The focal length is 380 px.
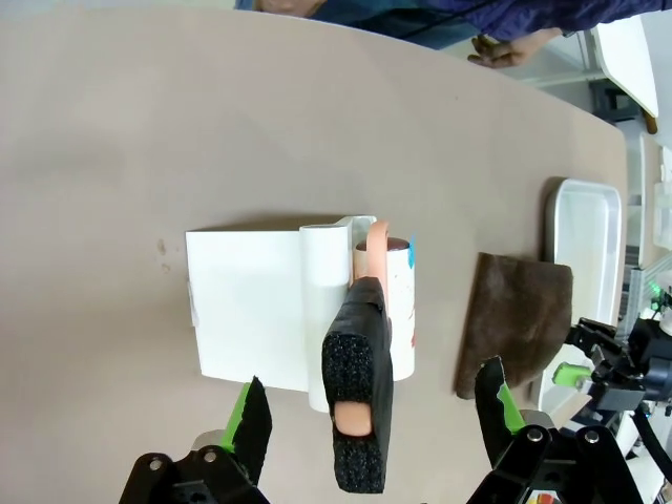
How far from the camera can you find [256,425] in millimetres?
113

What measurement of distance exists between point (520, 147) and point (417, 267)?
0.217 meters

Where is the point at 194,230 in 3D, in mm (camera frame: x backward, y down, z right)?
(-242, -18, -94)

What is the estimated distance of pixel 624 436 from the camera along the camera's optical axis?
1.302 metres

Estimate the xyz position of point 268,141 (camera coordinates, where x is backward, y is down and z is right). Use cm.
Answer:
(-26.0, -8.3, -4.8)

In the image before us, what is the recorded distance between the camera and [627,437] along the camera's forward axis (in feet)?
4.321

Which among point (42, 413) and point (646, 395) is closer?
point (42, 413)

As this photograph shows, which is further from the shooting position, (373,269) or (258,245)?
(258,245)

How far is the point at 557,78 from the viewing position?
944mm

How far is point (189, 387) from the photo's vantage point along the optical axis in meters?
0.252

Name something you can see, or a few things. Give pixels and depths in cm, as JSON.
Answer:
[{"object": "white stand", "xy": [253, 309], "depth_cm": 23.0}]

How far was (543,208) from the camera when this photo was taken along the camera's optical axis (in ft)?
1.488

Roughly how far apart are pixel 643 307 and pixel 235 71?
193.0cm

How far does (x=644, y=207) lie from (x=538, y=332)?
1.427 metres

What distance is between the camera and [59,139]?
7.34 inches

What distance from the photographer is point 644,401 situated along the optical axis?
0.314 m

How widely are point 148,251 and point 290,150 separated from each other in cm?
12.3

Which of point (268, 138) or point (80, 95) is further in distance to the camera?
point (268, 138)
